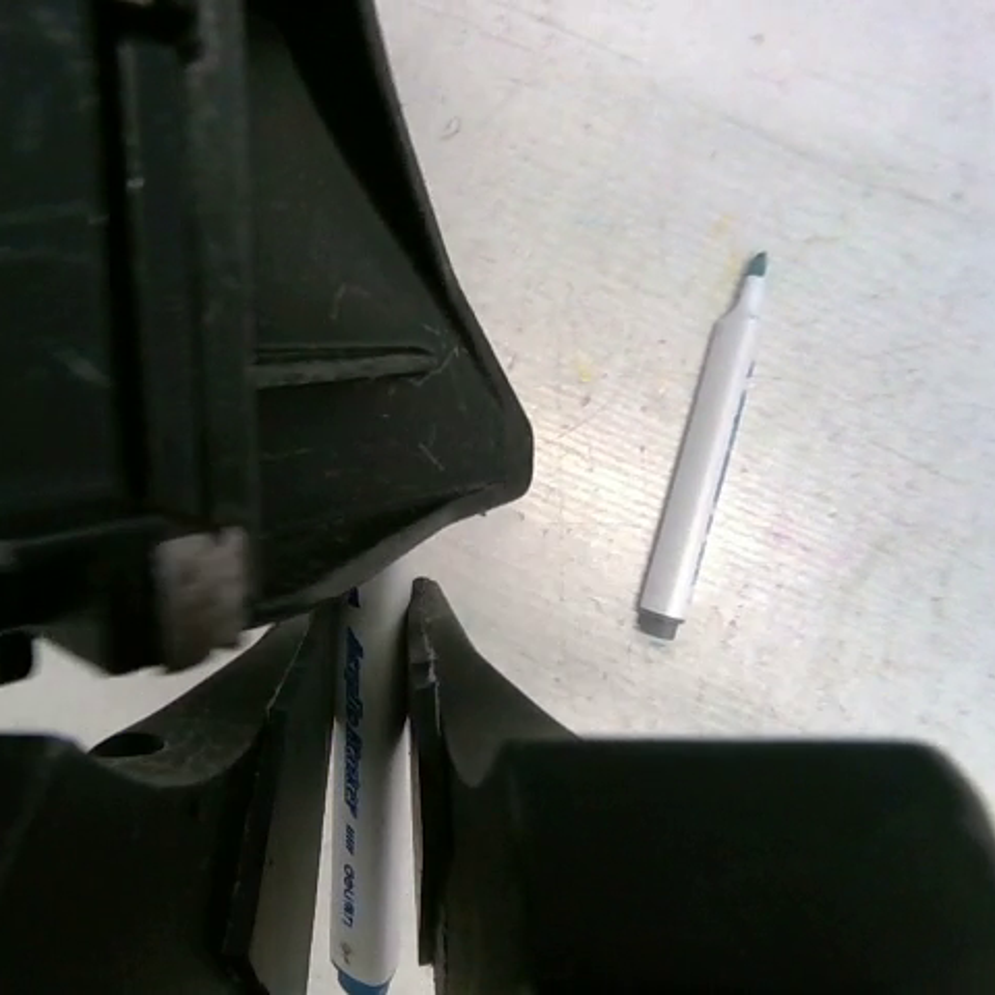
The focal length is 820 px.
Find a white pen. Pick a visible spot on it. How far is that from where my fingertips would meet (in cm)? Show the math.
Where the fingertips would meet: at (374, 600), depth ≈ 14.9 cm
White pen: at (728, 363), depth ≈ 22.7 cm
Forward = object depth − fingertip depth = 22.7 − 14.9 = 7.8 cm
Right of the fingertips ≈ 9.6 cm
Down from the fingertips ≈ -5.7 cm
Straight-line distance = √(forward² + right² + down²) = √(7.8² + 9.6² + (-5.7)²) = 13.6 cm
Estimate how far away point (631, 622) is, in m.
0.237
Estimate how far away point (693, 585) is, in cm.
22.7
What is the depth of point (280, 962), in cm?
8.4
